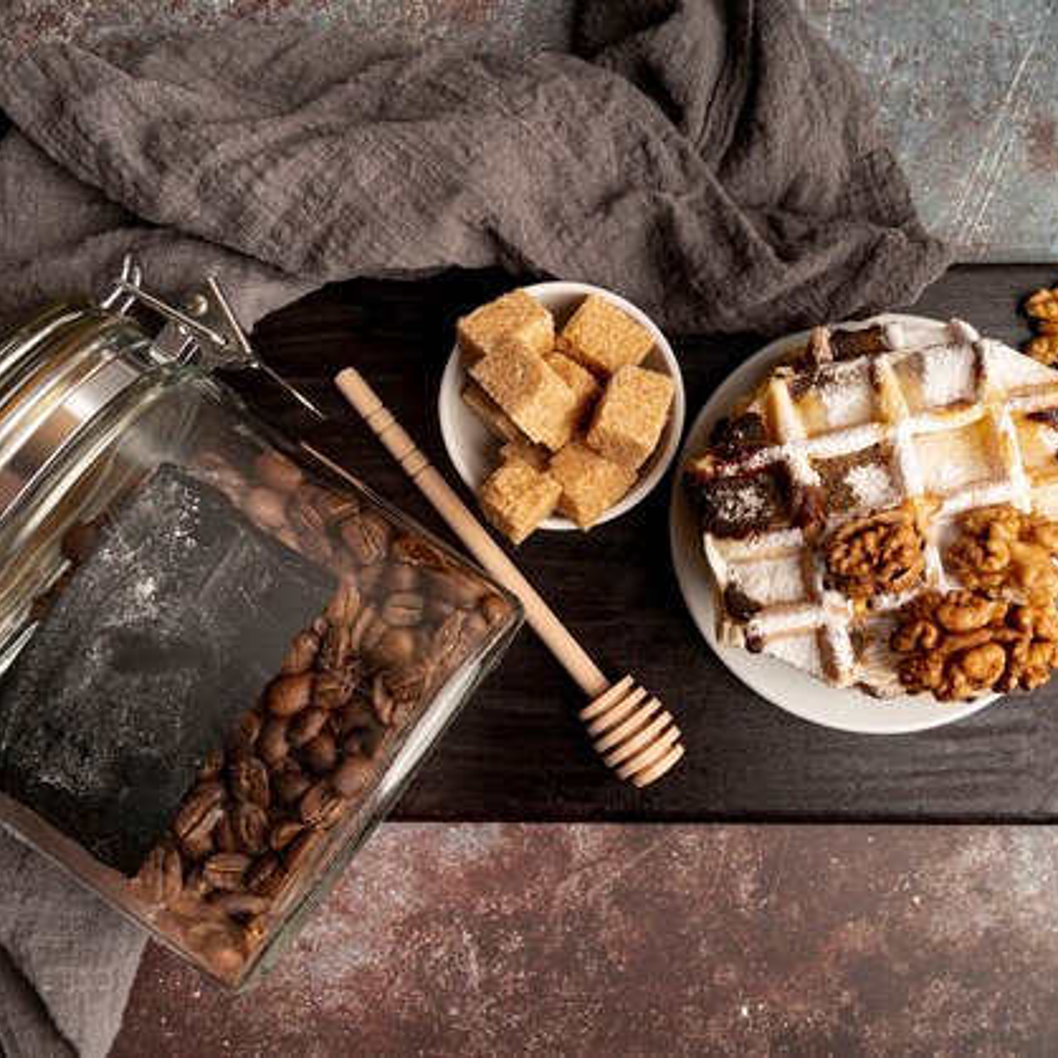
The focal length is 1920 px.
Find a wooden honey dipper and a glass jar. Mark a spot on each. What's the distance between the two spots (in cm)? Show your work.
Wooden honey dipper: at (611, 702), depth ≈ 59.2 cm
Glass jar: at (148, 628), depth ≈ 49.4 cm
Gap across the image ≈ 12.8 cm
Depth gap = 59.2 − 49.4 = 9.8 cm
Straight-line distance = √(gap across the image² + depth gap²) = √(12.8² + 9.8²) = 16.1 cm
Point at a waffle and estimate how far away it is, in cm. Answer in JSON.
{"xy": [882, 464], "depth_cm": 53.9}
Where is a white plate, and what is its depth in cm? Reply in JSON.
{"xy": [702, 583], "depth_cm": 58.9}
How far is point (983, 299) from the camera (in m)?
0.607
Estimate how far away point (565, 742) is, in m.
0.604
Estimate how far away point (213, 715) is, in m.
0.496
